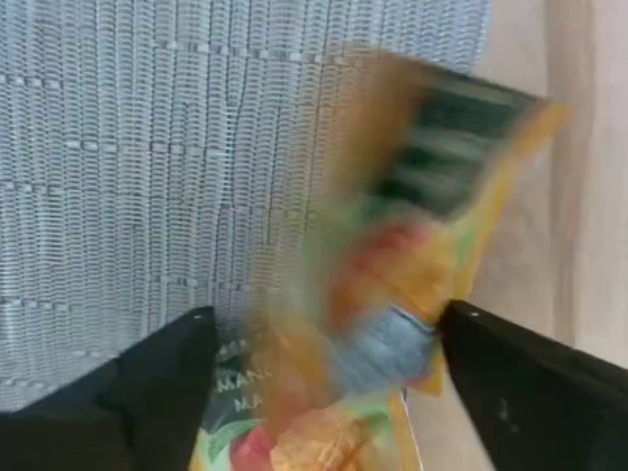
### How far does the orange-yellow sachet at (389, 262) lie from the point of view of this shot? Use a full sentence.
In this image, the depth of the orange-yellow sachet at (389, 262) is roughly 9 centimeters.

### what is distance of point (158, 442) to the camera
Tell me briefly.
Judging by eye, point (158, 442) is 7 centimeters from the camera.

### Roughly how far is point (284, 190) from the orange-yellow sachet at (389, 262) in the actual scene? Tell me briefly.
Point (284, 190) and the orange-yellow sachet at (389, 262) are 3 centimeters apart.

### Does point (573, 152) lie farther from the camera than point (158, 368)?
yes

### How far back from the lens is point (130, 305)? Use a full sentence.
Relative to the camera, point (130, 305) sits at a depth of 10 centimeters.

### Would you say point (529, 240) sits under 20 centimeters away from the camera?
yes

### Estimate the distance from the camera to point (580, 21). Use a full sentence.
From where the picture was taken, point (580, 21) is about 9 centimeters away.

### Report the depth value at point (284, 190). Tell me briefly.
The camera is separated from point (284, 190) by 10 centimeters.

